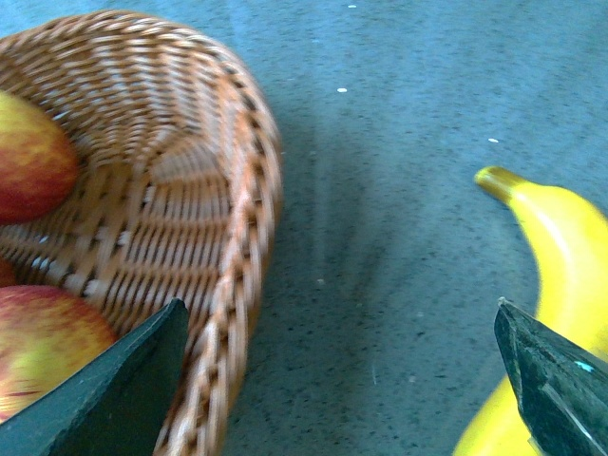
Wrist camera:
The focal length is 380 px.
To line the gripper up with the banana located at (x=564, y=228), it needs to move 13.4 centimeters right.
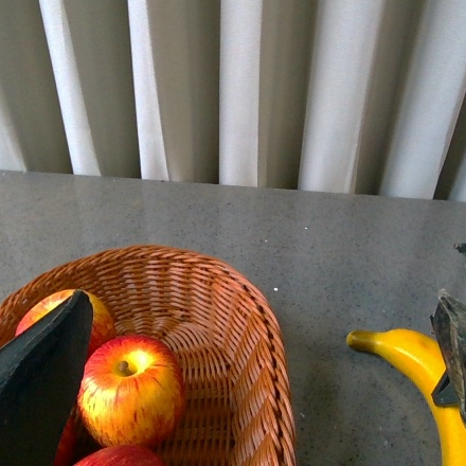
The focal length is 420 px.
To line the gripper up with the apple located at (x=130, y=396), it needs to move 6.4 centimeters left.
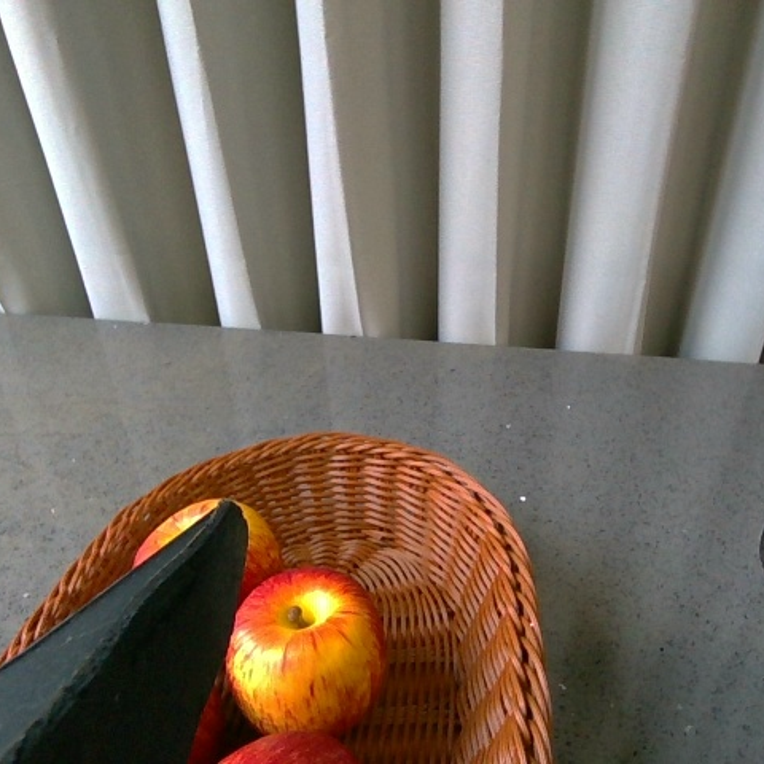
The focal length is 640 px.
To line the gripper up with the apple located at (x=304, y=661), it needs to move 6.4 centimeters left.
